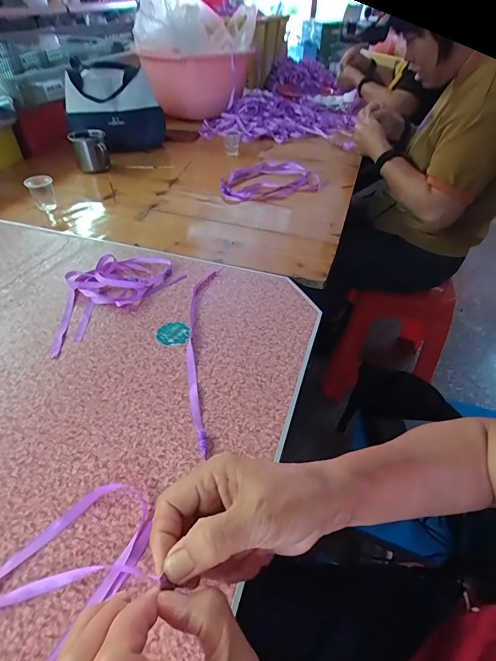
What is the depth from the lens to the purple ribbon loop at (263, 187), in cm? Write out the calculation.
Edges: (219, 188), (317, 174)
True size parallel to the image plane ≈ 23.9 cm
Size in the image = √((317 - 219)² + (188 - 174)²) = 99 px
Focal length ≈ 360 px
Depth = focal length × true size / size in the image = 360 × 23.9 / 99 = 86.9 cm
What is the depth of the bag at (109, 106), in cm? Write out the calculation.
Edges: (65, 113), (163, 113)
True size parallel to the image plane ≈ 27.9 cm
Size in the image = 163 - 65 = 98 px
Depth = focal length × true size / size in the image = 360 × 27.9 / 98 = 102.5 cm
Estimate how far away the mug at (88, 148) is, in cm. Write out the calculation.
Edges: (84, 129), (94, 173)
True size parallel to the image plane ≈ 11.3 cm
Size in the image = √((94 - 84)² + (173 - 129)²) = 45 px
Depth = focal length × true size / size in the image = 360 × 11.3 / 45 = 90.4 cm
